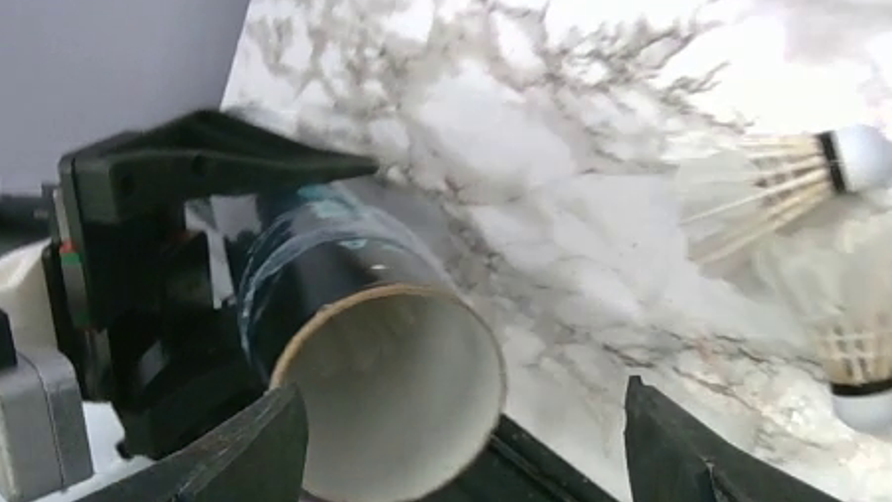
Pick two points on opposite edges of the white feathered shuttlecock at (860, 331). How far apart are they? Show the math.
Real span ≈ 8.7 cm
Endpoints: (841, 226), (879, 432)
Span in the image = √((879 - 841)² + (432 - 226)²) = 209 px
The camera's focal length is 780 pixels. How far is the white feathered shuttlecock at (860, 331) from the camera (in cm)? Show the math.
Distance from the camera = focal length · real span / span in the image = 780 · 8.7 / 209 = 32.5 cm
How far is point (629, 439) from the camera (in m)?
0.14
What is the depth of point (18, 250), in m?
0.26
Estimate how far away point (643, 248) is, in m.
0.39
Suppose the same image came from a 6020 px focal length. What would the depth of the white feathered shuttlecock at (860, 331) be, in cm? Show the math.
Distance from the camera = focal length · real span / span in the image = 6020 · 8.7 / 209 = 250.6 cm
